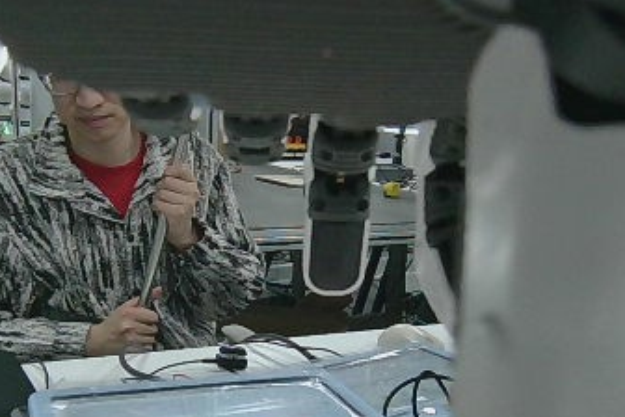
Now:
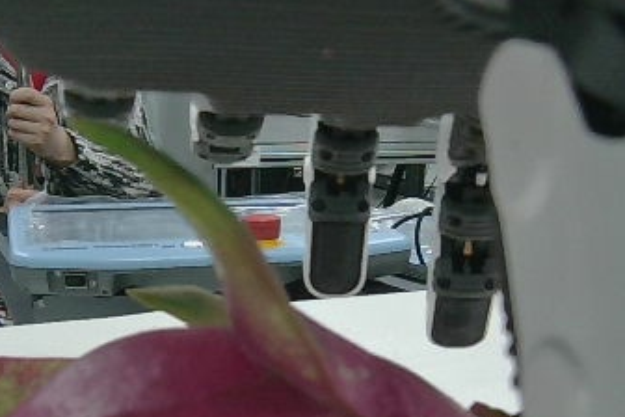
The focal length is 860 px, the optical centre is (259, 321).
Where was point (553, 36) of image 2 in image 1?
on the gripper
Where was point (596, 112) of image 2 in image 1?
on the gripper
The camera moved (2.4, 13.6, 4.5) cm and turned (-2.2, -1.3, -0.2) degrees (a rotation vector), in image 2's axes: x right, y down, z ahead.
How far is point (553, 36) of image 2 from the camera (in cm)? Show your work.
In image 1: it moves with the camera, so can't triangulate
Depth ≈ 7.1 cm
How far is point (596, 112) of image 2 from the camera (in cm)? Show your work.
In image 1: it moves with the camera, so can't triangulate
Depth ≈ 6.9 cm
